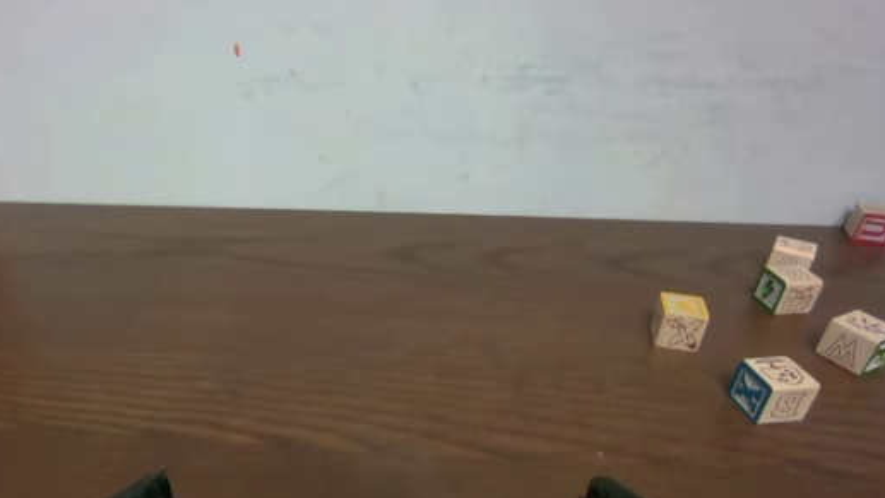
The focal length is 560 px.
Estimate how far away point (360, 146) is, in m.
0.577
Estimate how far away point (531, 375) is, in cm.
37.8
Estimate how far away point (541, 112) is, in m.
0.542
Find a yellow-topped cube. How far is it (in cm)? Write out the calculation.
Pixel: (678, 324)
Endpoints: (675, 347), (684, 295)
Size in the image = sqrt((684 - 675)^2 + (347 - 295)^2) = 53 px
Physical size ≈ 3.8 cm
Depth = focal length * physical size / size in the image = 560 * 3.8 / 53 = 40.2 cm
